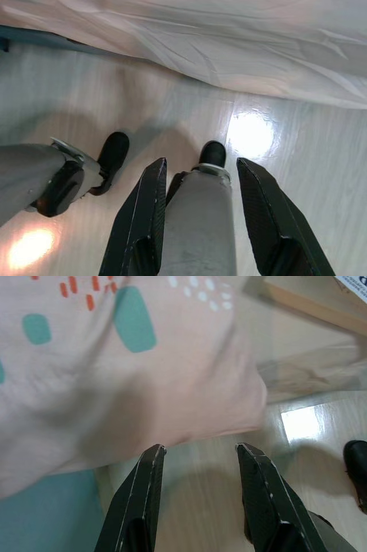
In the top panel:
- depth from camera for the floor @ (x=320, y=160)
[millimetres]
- 609 millimetres
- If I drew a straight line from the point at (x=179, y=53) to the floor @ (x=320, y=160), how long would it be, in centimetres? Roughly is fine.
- 52 centimetres
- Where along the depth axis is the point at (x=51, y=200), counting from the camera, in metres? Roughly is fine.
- 0.31 metres
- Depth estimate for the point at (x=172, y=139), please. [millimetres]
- 636 millimetres
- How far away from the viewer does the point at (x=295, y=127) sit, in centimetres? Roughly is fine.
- 61 centimetres
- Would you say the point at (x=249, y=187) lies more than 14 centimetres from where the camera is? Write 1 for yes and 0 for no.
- 0
